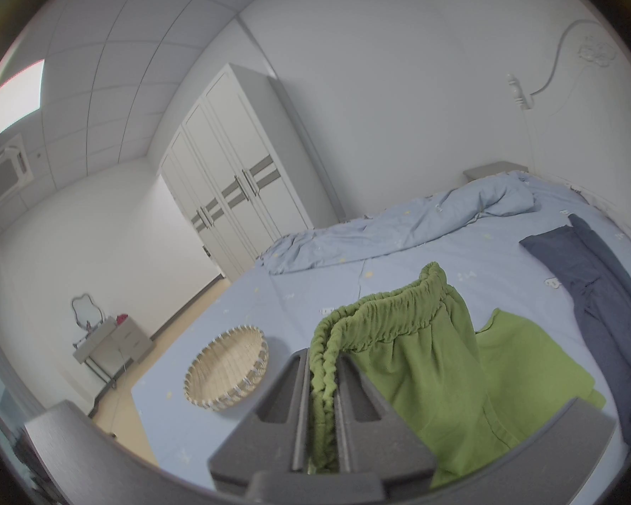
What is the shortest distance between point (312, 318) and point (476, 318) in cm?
42.7

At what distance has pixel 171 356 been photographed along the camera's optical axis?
675 millimetres

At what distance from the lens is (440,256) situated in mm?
506

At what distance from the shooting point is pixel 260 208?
1497 millimetres

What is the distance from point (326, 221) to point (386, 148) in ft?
2.585

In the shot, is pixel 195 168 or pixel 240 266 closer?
pixel 195 168

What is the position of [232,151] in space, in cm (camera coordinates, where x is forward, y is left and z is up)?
(129.5, 65.9, 81.4)

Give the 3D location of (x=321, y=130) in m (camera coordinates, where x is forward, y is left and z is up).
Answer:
(1.437, -0.046, 1.067)

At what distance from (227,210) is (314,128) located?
1.099m

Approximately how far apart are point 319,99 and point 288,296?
158.7 centimetres

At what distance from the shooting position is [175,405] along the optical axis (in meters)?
0.388

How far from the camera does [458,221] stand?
0.572m

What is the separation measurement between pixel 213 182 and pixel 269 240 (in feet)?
2.554

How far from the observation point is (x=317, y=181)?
1.615 m

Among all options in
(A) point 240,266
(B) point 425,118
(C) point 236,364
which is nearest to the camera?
(C) point 236,364

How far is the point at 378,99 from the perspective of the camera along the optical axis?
1.141 m

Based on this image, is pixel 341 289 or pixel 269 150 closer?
pixel 341 289

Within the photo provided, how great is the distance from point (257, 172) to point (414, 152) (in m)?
1.245

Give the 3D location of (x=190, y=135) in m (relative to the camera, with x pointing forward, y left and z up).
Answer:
(1.337, 1.156, 1.092)

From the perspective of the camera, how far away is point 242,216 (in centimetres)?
162.1

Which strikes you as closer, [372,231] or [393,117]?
[372,231]

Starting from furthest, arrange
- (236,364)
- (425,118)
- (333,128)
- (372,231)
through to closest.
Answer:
(333,128) → (425,118) → (372,231) → (236,364)

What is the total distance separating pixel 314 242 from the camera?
3.300 feet
